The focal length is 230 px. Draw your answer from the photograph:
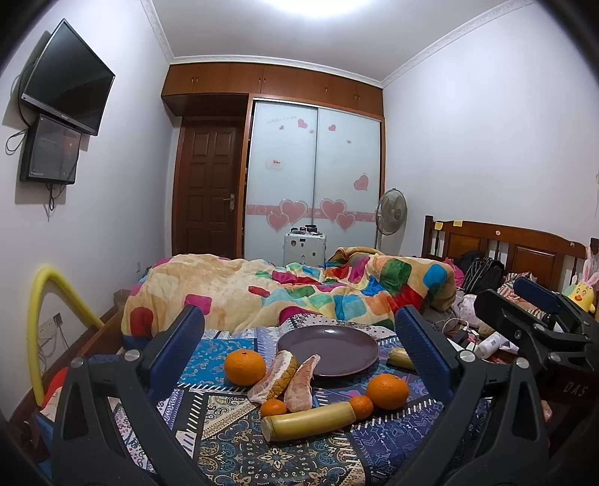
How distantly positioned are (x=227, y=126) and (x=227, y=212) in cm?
111.1

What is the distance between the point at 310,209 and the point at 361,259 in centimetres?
128.6

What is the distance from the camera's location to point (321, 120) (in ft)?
7.283

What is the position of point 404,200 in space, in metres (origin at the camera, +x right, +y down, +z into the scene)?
(0.977, -0.384, 1.977)

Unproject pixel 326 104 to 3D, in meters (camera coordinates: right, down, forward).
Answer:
(0.285, -1.487, 2.170)

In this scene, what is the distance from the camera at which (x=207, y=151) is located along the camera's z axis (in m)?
2.567

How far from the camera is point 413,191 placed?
76.87 inches

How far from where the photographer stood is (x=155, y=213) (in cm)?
222.3

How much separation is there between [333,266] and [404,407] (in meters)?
1.141

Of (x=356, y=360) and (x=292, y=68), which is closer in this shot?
(x=356, y=360)

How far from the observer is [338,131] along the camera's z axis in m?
2.270

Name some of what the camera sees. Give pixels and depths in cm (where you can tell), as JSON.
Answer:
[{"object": "empty purple plate", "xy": [328, 349], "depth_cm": 41.8}, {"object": "wooden headboard", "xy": [505, 250]}, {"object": "colourful quilt", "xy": [284, 292], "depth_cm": 78.6}, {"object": "yellow foam tube", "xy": [37, 329]}, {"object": "patterned cloth", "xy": [239, 452]}]

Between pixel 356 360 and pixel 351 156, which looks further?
pixel 351 156

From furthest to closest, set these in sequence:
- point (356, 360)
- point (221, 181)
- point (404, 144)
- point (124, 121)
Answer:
point (221, 181) > point (404, 144) > point (124, 121) > point (356, 360)

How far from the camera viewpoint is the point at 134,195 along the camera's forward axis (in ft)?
5.484

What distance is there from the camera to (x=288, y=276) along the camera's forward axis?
46.43 inches

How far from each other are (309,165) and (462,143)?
58.62 inches

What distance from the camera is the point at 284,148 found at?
7.228 ft
